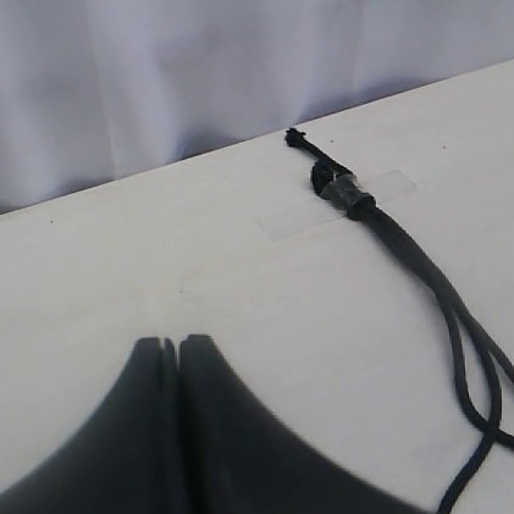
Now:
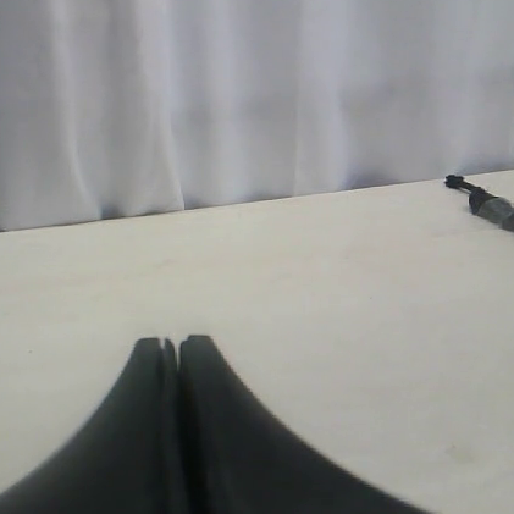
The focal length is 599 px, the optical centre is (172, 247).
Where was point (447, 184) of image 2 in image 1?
[288, 142]
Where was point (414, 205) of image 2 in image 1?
[253, 183]
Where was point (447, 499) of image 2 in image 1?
out of view
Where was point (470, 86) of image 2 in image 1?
[308, 20]
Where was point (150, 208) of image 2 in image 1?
out of view
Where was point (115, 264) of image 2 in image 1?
out of view
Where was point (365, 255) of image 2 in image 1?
[200, 285]
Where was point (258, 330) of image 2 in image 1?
hidden
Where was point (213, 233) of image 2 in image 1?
[18, 263]
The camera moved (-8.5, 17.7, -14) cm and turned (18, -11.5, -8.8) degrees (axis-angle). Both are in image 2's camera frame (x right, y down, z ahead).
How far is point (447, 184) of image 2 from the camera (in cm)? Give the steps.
Match in image 1: (288, 142)
Lens distortion: small
With the camera's turn undone = (288, 142) rotated by (-18, 11.5, 8.8) degrees = (421, 361)
Parallax in y = 361 - 184 = 177 px
Pixels from centre = 361 - 247 = 114 px
Depth = (focal length × move down - pixels from centre × move ahead) / parallax = (599 × 17.7 - 114 × (-14)) / 177 = (10602.3 - (-1596)) / 177 = 12198.3 / 177 = 68.9 cm
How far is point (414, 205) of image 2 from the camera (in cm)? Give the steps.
Match in image 1: (253, 183)
Lens distortion: small
With the camera's turn undone = (253, 183) rotated by (-18, 11.5, 8.8) degrees = (379, 399)
Parallax in y = 399 - 205 = 194 px
Pixels from centre = 399 - 247 = 152 px
Depth = (focal length × move down - pixels from centre × move ahead) / parallax = (599 × 17.7 - 152 × (-14)) / 194 = (10602.3 - (-2128)) / 194 = 12730.3 / 194 = 65.6 cm
